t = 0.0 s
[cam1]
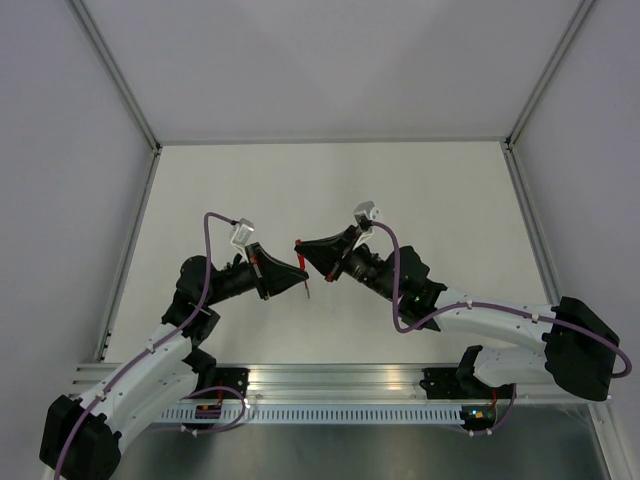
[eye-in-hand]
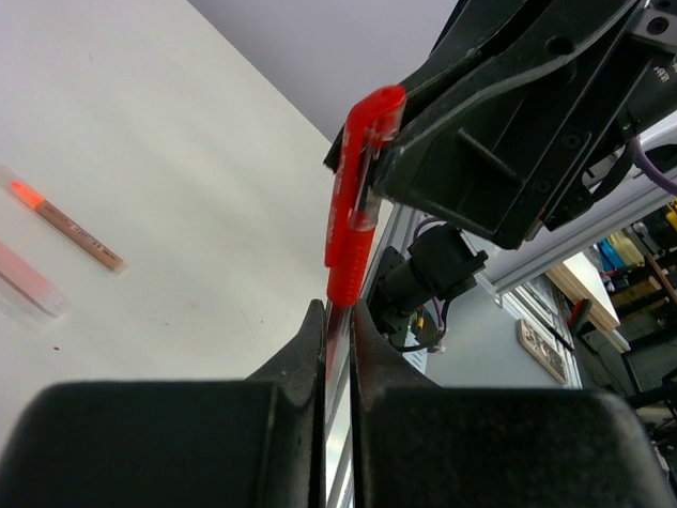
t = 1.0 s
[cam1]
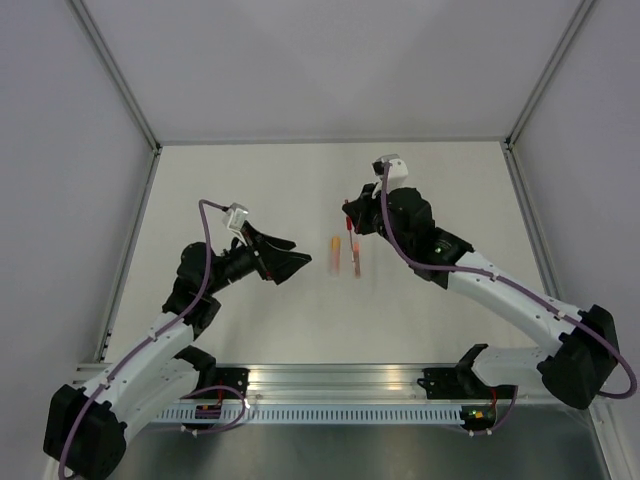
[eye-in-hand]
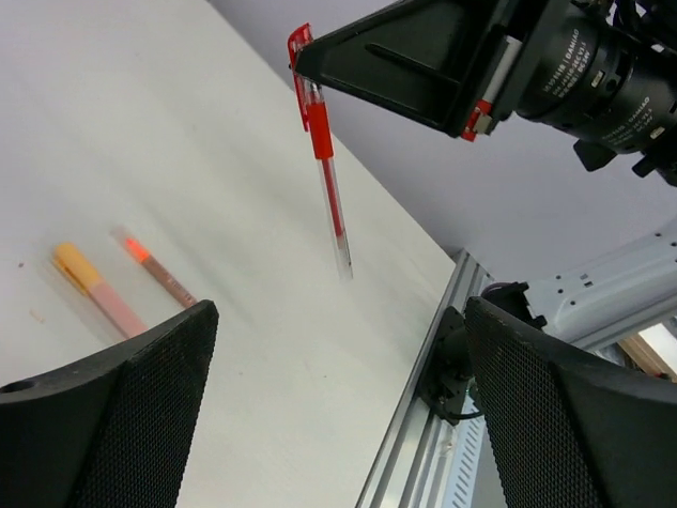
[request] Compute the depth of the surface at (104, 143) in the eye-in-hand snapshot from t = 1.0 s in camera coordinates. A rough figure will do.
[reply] approximately 44 centimeters
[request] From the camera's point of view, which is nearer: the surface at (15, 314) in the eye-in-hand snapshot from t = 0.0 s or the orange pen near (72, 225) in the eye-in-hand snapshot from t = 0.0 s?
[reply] the surface at (15, 314) in the eye-in-hand snapshot from t = 0.0 s
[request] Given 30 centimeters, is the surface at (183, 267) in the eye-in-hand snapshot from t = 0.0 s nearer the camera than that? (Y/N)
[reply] N
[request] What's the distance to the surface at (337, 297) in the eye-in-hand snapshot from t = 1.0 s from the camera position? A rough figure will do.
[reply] approximately 53 centimeters
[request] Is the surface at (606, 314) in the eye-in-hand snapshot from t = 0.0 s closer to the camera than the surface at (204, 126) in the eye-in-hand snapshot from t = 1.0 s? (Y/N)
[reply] N
